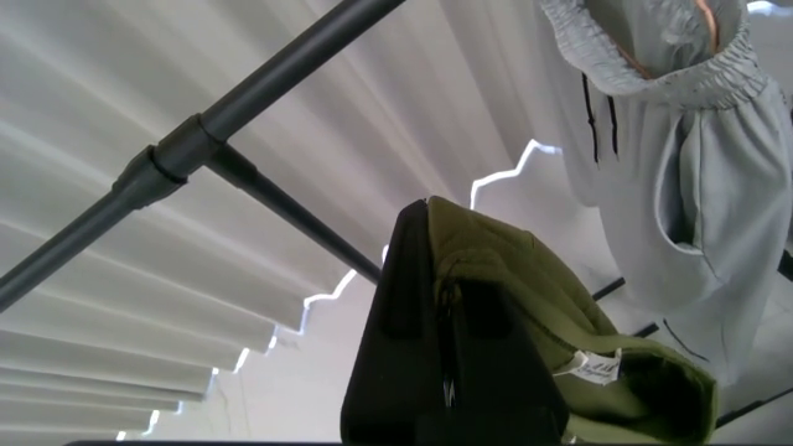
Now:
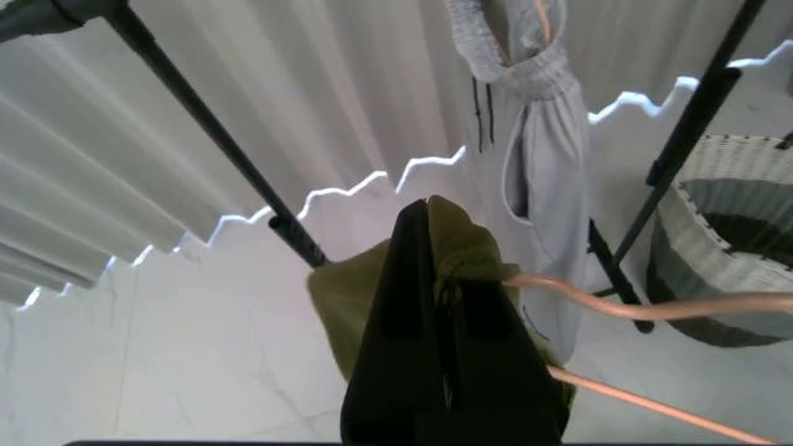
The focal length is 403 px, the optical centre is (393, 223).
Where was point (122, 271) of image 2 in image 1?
[226, 378]
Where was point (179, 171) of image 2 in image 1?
[256, 267]
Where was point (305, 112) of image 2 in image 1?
[362, 172]
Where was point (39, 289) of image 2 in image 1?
[156, 412]
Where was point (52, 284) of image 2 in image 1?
[167, 405]
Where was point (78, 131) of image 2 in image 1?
[161, 259]
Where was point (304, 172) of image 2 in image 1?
[374, 230]
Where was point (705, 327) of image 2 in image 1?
out of view
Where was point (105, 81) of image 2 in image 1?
[174, 205]
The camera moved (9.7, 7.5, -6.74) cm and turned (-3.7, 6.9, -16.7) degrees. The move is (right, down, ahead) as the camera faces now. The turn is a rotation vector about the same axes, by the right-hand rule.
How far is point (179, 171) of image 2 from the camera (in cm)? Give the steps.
In image 1: (256, 267)
Lens distortion: small
Without the rotation = (256, 267) rotated by (3.7, -6.9, 16.7) degrees = (197, 192)
Parallax in y = 192 - 171 = 21 px
Pixels from centre = 192 - 223 = -31 px
Depth = (focal length × move down - pixels from centre × move ahead) / parallax = (403 × 7.5 - (-31) × (-6.74)) / 21 = (3022.5 - 208.94) / 21 = 2813.56 / 21 = 134.0 cm
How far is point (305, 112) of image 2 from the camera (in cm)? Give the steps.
In image 1: (362, 172)
Lens distortion: small
Without the rotation = (362, 172) rotated by (3.7, -6.9, 16.7) degrees = (333, 131)
Parallax in x = 333 - 305 = 28 px
Pixels from centre = 333 - 393 = -60 px
Depth = (focal length × move right - pixels from centre × move ahead) / parallax = (403 × 9.7 - (-60) × (-6.74)) / 28 = (3909.1 - 404.4) / 28 = 3504.7 / 28 = 125.2 cm
